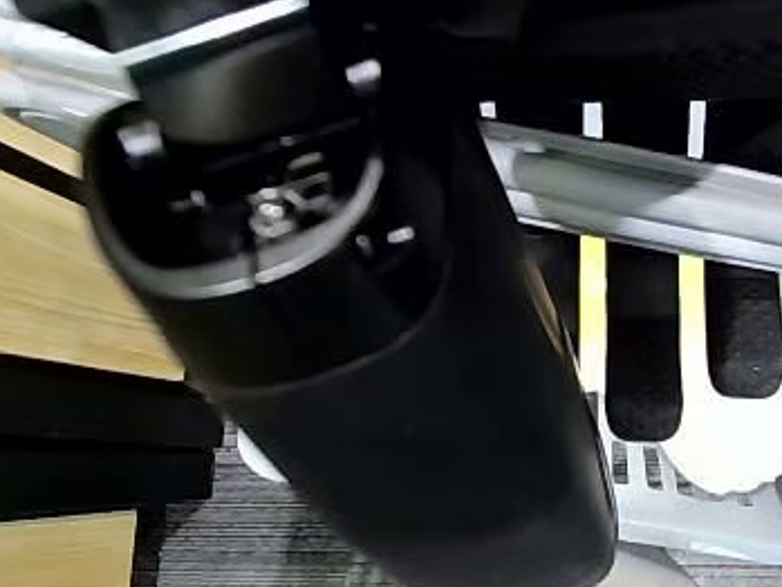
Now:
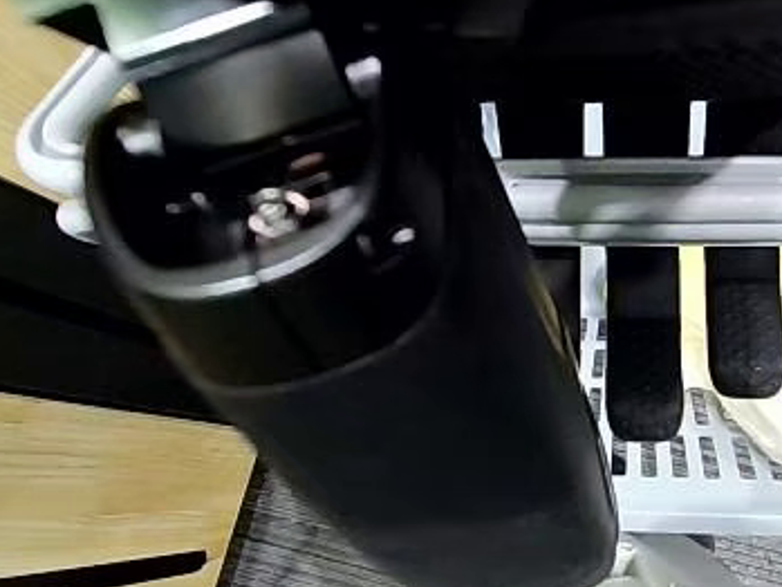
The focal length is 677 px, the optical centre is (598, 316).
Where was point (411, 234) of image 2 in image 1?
on the gripper
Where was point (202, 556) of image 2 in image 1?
out of view
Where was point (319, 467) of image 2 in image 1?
on the gripper
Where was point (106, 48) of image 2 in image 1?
on the gripper
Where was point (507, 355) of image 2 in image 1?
on the gripper
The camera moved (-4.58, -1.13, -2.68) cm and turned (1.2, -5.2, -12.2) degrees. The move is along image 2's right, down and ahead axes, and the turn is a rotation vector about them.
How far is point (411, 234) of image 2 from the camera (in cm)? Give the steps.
In image 1: it moves with the camera, so can't triangulate
Depth by eye ≈ 5.3 cm
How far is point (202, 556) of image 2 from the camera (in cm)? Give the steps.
In image 1: out of view, so can't triangulate
Depth by eye ≈ 53.7 cm
